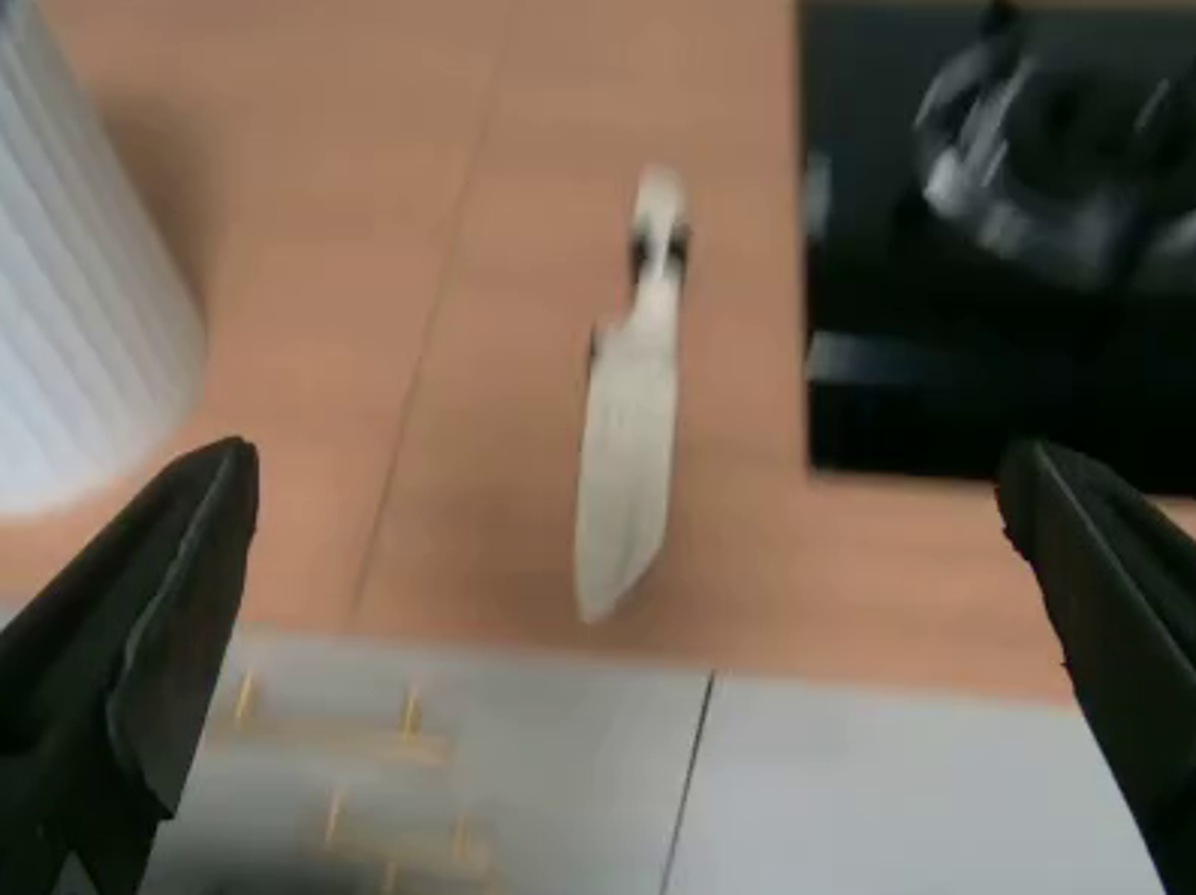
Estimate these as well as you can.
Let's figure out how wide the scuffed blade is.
Roughly 3.7 centimeters
